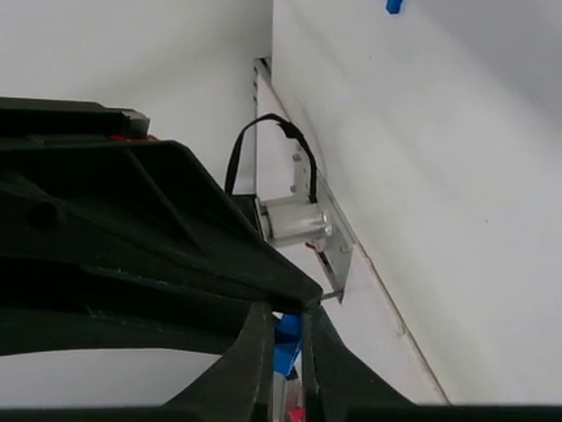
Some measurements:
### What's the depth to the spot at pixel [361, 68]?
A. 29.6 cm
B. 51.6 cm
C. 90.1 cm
B.

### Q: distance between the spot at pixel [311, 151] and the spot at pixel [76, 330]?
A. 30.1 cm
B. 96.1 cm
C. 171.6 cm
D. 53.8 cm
D.

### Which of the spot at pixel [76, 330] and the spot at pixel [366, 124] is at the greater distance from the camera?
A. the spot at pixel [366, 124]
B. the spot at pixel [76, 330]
A.

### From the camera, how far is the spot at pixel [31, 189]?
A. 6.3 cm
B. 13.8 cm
B.

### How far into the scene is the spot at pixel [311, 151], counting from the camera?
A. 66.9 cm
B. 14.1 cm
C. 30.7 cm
A.

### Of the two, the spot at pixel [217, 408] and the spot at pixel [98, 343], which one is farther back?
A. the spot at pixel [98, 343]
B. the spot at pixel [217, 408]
A.

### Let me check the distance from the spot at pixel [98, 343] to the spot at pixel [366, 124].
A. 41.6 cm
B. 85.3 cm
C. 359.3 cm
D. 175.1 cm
A.

